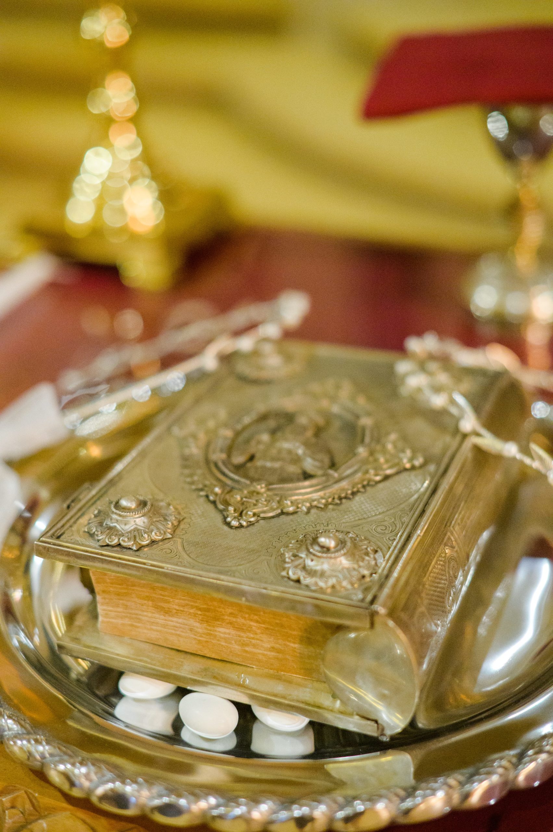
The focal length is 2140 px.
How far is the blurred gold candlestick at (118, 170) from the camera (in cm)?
136.5
